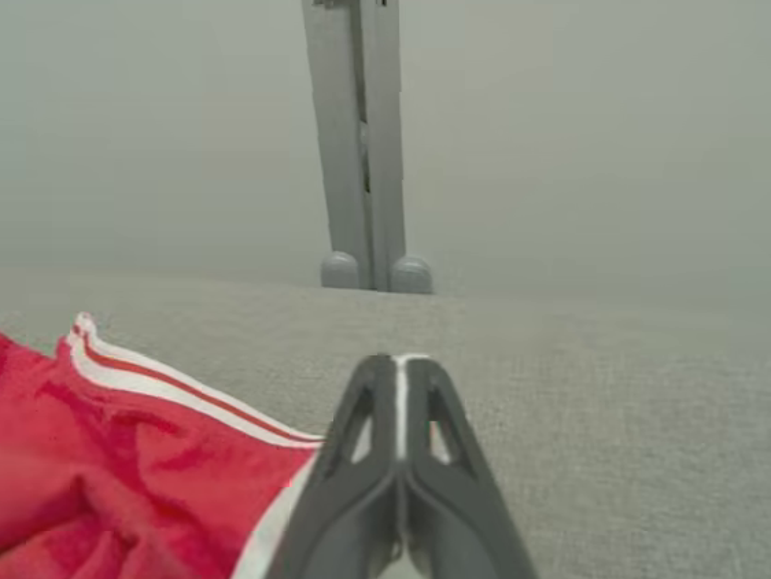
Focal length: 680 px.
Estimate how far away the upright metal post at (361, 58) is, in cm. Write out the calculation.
Physical size ≈ 7.9 cm
Edge pixels: (309, 63), (400, 55)
Size in the image = sqrt((400 - 309)^2 + (63 - 55)^2) = 91 px
Distance = focal length * physical size / size in the image = 680 * 7.9 / 91 = 59.0 cm
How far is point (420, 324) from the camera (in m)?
0.347
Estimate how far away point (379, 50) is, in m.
0.564
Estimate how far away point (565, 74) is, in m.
0.545
